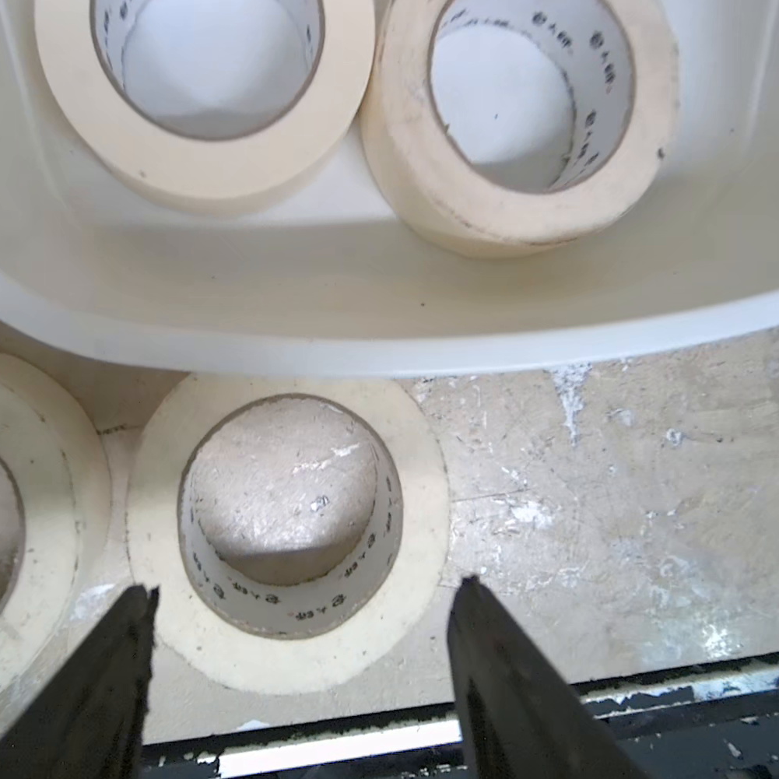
Please estimate how far the roll at <156, 533> lies ahead of the gripper tips along its pointing axis.
A. 69 millimeters
B. 106 millimeters
A
Is my end effector aligned on the roll at <156, 533> inside 40 millimeters?
A. No
B. Yes
A
